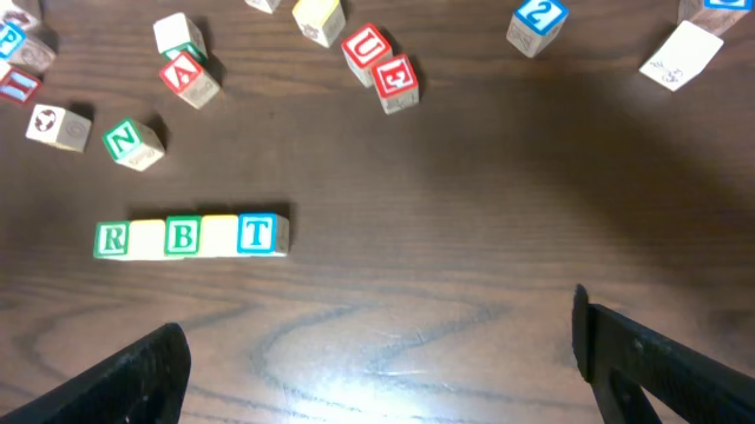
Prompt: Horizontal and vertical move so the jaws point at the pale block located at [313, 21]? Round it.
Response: Left 5 cm; up 8 cm.

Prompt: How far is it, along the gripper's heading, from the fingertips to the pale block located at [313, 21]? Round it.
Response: 27 cm.

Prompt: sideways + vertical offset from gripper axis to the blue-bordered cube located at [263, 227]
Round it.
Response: Left 8 cm; down 6 cm.

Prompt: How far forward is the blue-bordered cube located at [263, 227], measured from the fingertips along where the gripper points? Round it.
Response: 18 cm.

